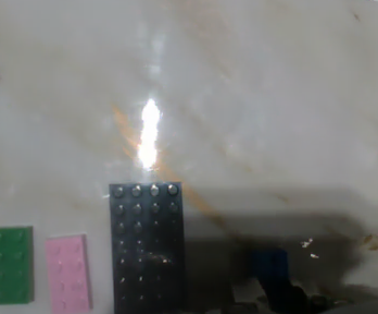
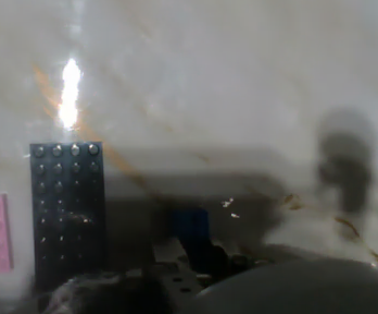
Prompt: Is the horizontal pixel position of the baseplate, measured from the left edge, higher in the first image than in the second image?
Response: yes

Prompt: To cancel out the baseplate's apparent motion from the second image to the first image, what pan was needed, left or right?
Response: right

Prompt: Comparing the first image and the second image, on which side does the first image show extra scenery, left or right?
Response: left

